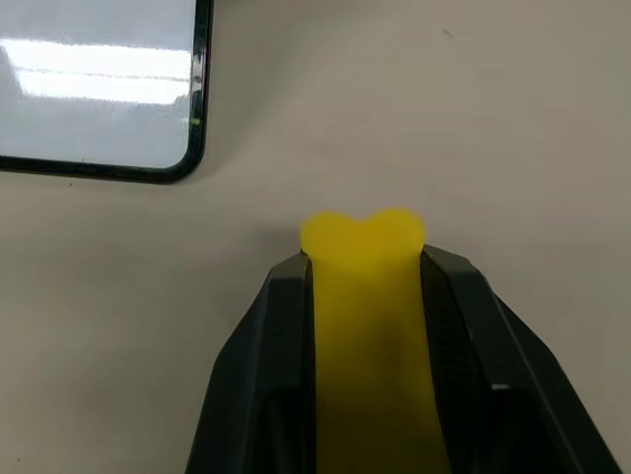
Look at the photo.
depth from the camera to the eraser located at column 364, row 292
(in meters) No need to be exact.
0.09
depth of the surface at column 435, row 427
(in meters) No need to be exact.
0.08
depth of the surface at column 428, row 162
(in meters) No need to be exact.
0.12
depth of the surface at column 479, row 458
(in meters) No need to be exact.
0.07
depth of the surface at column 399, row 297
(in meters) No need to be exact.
0.09
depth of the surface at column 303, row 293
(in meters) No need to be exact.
0.08
